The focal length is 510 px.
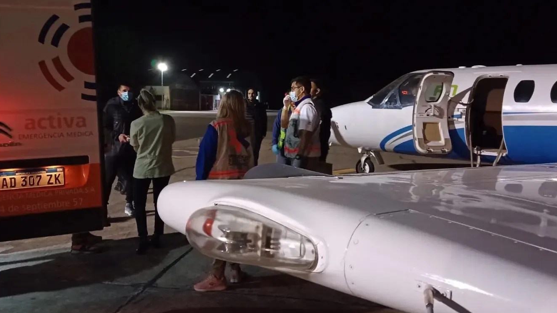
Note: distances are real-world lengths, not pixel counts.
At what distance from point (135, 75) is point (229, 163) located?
52046mm

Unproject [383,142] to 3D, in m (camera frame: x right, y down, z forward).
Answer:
(2.20, -0.28, 10.57)

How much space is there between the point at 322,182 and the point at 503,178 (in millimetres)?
1050

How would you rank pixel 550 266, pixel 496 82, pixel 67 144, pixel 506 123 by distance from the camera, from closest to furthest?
pixel 550 266
pixel 67 144
pixel 506 123
pixel 496 82

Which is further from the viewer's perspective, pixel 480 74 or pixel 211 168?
pixel 480 74

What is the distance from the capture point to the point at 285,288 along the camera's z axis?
4553mm

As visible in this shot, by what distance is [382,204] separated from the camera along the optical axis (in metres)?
1.65

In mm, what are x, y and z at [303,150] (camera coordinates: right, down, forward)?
(286, -71, 5927)

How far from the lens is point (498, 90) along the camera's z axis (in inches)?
411

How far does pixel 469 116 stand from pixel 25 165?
760 centimetres

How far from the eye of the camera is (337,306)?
13.8 feet

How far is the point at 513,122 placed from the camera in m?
8.62

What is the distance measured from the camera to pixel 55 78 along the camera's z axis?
4.19 meters

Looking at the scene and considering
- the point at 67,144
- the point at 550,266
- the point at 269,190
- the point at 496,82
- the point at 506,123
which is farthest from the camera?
the point at 496,82

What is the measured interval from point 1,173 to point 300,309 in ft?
8.47

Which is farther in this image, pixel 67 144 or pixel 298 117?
pixel 298 117

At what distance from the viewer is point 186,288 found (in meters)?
4.57

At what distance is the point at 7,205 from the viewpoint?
4.13 meters

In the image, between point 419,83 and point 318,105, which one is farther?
point 419,83

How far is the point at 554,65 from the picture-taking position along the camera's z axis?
8649 mm

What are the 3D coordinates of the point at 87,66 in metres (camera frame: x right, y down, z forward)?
(-1.61, -0.76, 4.36)

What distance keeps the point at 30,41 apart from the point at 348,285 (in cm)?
363

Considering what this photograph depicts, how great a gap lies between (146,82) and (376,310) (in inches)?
2626
